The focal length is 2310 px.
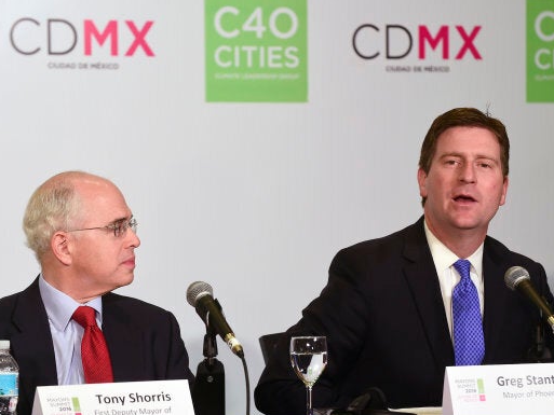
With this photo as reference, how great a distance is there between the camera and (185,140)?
32.5ft

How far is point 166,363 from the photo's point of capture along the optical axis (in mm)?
6969

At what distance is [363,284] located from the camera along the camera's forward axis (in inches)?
287

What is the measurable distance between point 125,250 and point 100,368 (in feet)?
1.33

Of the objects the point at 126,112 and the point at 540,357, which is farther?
the point at 126,112

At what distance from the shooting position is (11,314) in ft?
21.8

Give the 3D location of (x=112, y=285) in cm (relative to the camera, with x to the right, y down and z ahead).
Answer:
(-48, 23, 678)

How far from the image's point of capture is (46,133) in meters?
9.67

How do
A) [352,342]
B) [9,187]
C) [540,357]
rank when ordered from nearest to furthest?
[540,357] < [352,342] < [9,187]

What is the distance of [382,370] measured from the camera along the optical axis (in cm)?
720

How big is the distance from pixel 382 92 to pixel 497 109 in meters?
0.54

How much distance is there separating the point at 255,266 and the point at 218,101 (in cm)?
73

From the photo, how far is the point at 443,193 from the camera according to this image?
7.34 meters

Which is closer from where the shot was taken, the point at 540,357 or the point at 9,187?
the point at 540,357

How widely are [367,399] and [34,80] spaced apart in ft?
13.7

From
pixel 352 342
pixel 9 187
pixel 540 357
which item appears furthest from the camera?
pixel 9 187

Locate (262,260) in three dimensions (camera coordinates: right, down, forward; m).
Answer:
(-0.06, 0.23, 10.04)

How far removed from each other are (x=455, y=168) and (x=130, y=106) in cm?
271

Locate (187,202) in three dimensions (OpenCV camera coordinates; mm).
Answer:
(-384, -23, 9903)

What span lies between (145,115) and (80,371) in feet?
11.0

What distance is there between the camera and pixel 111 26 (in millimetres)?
9733

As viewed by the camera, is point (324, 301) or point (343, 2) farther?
point (343, 2)

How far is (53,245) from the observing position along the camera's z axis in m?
6.75
